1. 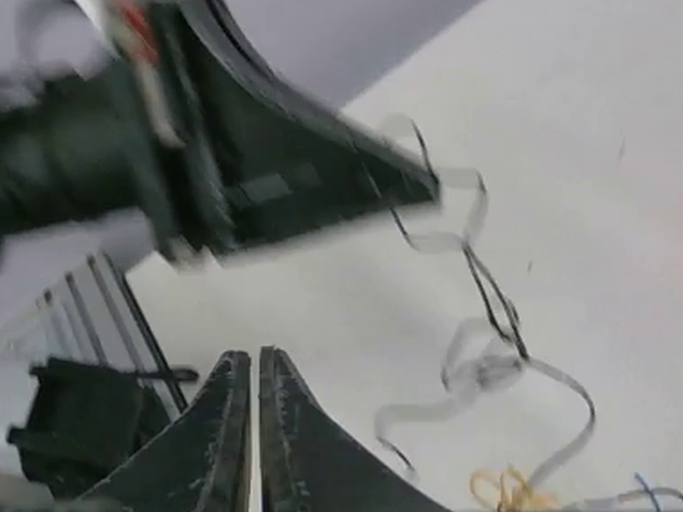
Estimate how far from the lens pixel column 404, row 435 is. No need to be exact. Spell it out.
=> Fifty-three centimetres
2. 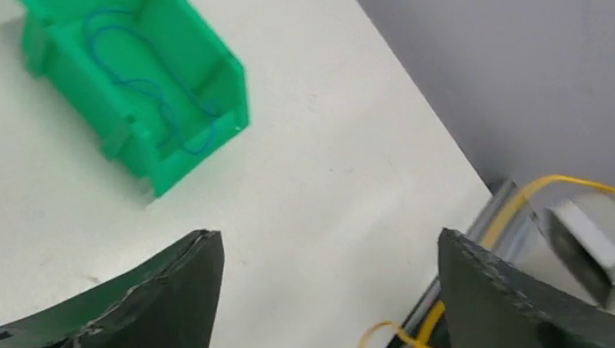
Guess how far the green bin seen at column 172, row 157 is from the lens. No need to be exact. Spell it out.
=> Forty-two centimetres
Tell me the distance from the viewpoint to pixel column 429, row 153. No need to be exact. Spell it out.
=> Sixty-six centimetres
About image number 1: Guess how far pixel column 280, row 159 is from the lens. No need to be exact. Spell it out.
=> Twenty-nine centimetres
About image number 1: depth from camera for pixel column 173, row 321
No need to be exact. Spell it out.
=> Sixty-nine centimetres
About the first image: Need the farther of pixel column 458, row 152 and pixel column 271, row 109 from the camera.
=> Pixel column 458, row 152
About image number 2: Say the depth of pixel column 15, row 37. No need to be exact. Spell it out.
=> Forty-three centimetres
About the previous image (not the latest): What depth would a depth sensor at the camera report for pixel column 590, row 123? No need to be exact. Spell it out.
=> Sixty-four centimetres
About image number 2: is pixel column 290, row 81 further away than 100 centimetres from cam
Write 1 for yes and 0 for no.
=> 0
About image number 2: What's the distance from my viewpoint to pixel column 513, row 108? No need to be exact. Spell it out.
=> Sixty-nine centimetres
